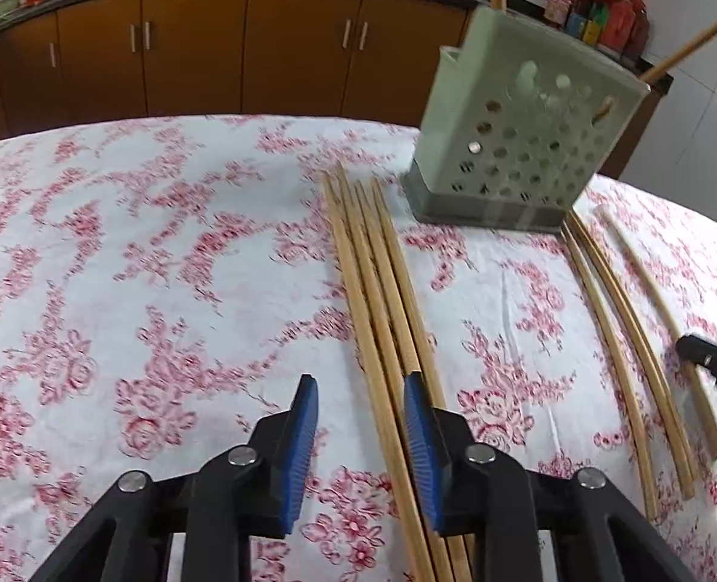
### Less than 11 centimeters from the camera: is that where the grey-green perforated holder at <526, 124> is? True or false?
false

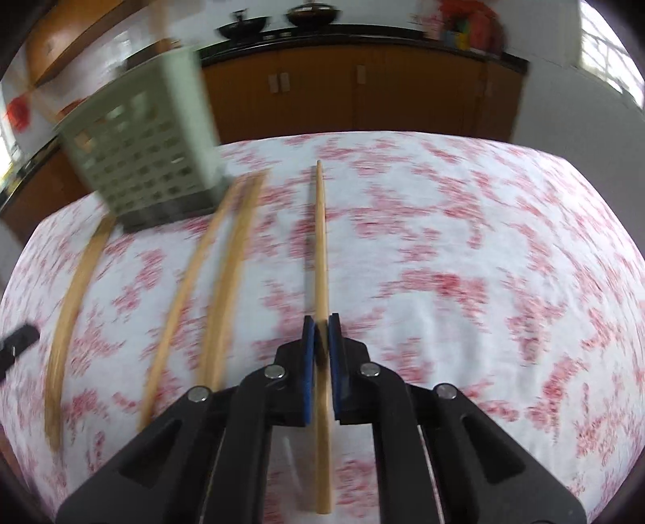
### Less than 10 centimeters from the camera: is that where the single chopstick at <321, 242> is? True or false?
false

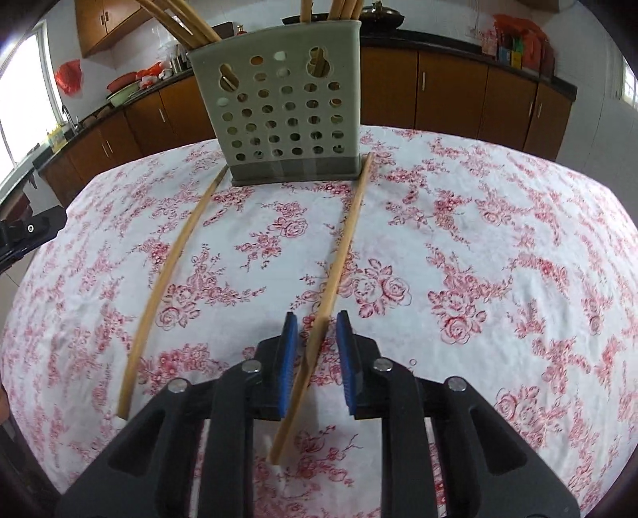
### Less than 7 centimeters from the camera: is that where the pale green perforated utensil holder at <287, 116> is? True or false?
false

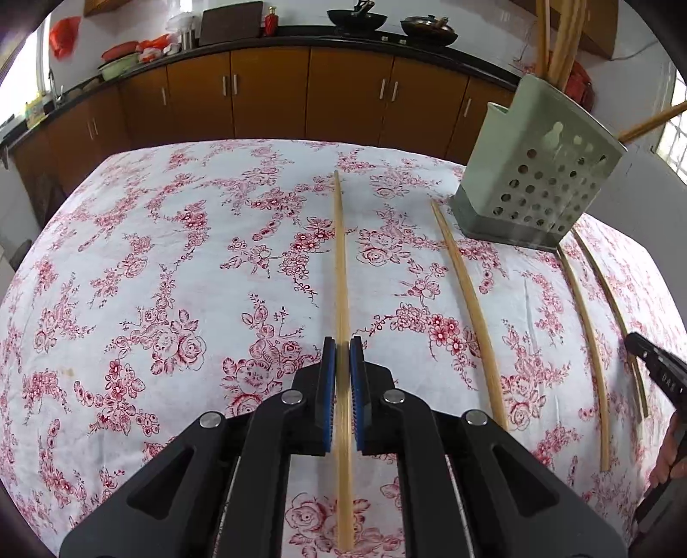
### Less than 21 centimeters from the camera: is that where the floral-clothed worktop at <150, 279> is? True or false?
true

